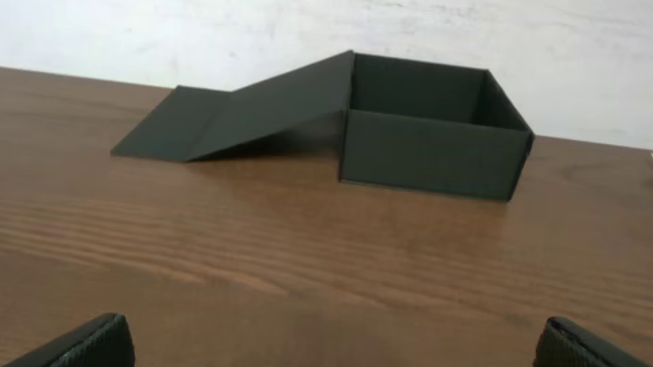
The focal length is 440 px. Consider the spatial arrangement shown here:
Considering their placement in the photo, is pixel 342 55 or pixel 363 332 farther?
pixel 342 55

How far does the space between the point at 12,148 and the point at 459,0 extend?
0.540m

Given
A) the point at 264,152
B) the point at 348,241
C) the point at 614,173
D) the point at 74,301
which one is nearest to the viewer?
the point at 74,301

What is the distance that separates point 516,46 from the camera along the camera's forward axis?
57.9 centimetres

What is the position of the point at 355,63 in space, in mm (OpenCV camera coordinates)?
(38, -157, 577)

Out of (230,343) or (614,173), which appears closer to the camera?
(230,343)

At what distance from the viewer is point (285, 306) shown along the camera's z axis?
0.315m

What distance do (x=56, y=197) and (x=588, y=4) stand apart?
633mm

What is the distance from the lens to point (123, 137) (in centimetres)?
49.5

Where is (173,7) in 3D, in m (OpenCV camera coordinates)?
(-0.209, -0.241, 0.603)

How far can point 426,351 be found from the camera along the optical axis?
0.961ft

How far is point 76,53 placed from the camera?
648 mm

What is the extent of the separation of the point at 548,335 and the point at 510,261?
31.0 centimetres

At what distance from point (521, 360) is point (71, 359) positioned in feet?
0.963

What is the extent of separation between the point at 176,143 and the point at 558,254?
403 mm

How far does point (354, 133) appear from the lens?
1.397 feet

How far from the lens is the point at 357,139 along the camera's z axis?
0.429m

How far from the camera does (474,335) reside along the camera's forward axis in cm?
30.7

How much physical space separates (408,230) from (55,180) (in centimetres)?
33.4

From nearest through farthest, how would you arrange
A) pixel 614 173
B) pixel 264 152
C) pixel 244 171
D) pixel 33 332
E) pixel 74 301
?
1. pixel 33 332
2. pixel 74 301
3. pixel 244 171
4. pixel 264 152
5. pixel 614 173

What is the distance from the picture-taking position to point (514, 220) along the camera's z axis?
1.411ft

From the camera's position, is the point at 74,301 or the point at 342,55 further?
the point at 342,55

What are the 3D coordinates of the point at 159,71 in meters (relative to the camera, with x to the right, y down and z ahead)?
(-0.245, -0.165, 0.650)
